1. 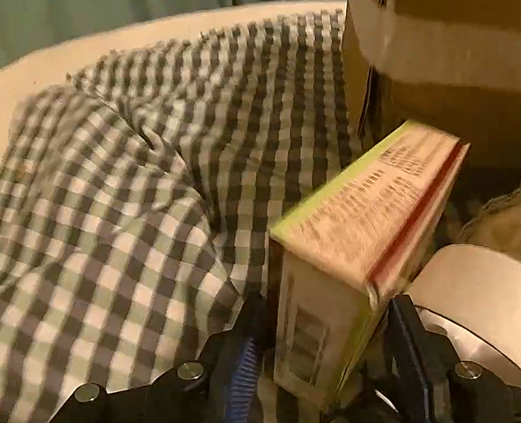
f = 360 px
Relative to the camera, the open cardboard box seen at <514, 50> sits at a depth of 107 mm.
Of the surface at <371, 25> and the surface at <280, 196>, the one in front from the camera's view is the surface at <371, 25>.
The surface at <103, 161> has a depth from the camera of 220 mm.
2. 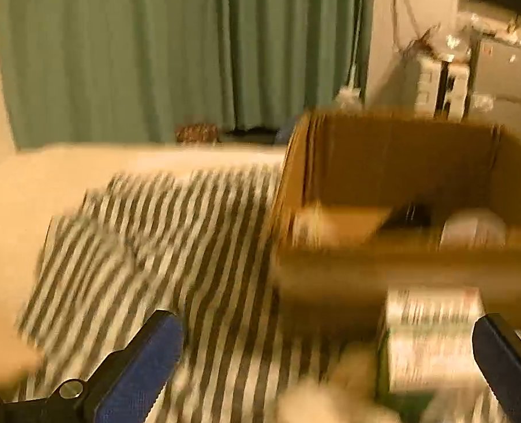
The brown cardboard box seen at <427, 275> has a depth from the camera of 236 mm.
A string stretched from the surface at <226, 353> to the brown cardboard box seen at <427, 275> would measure 196 mm.
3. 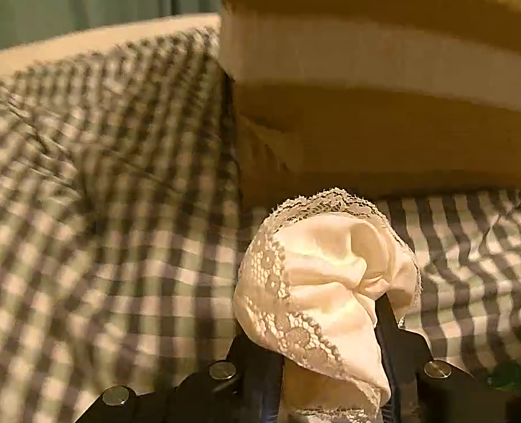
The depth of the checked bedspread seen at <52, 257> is 166 mm.
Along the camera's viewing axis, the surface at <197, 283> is 177 mm out.
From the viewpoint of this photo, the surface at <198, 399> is 70 mm away.
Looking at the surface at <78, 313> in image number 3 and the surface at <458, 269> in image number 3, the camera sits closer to the surface at <78, 313> in image number 3.
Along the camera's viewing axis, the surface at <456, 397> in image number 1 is 62 mm out.
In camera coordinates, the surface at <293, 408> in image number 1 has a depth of 138 mm.
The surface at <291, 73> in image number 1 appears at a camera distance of 314 mm.
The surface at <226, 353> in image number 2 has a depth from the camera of 317 mm.
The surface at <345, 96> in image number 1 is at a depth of 283 mm.
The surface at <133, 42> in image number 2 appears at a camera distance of 1213 mm.
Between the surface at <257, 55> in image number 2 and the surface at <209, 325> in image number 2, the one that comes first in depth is the surface at <209, 325> in image number 2.
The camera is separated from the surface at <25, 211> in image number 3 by 173 mm.
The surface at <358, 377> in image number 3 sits 75 mm from the camera.
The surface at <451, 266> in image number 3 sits 179 mm from the camera.
